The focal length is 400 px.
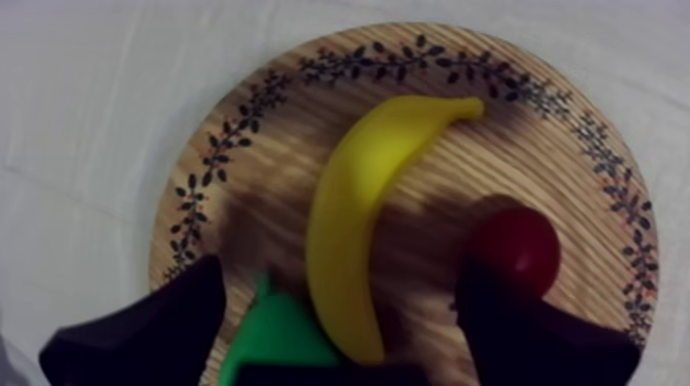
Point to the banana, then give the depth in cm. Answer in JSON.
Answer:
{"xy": [354, 236], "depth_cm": 18.0}

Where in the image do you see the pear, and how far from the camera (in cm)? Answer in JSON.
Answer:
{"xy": [277, 334], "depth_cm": 18.4}

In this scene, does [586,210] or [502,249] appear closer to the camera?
[502,249]

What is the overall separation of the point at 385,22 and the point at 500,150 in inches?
3.77

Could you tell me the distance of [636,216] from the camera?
184mm

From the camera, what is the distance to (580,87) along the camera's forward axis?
19.8cm

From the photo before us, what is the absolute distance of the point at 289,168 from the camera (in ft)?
0.705

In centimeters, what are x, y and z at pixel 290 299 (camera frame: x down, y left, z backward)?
(5.6, 3.5, -20.6)

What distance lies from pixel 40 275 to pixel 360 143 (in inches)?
11.32

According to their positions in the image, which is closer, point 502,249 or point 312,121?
point 502,249

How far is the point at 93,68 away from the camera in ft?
0.789

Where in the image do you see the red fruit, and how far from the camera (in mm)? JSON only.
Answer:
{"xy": [516, 246], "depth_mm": 164}

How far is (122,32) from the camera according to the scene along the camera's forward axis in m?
0.236

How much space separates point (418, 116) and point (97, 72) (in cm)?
23.4

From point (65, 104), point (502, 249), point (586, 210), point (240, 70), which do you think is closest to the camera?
point (502, 249)

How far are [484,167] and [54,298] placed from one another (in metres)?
0.330

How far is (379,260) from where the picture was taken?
0.212 meters

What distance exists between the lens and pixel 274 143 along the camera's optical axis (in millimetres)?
213

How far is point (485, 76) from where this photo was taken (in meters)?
0.195

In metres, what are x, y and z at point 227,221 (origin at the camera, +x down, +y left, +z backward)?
(0.015, 0.073, -0.219)
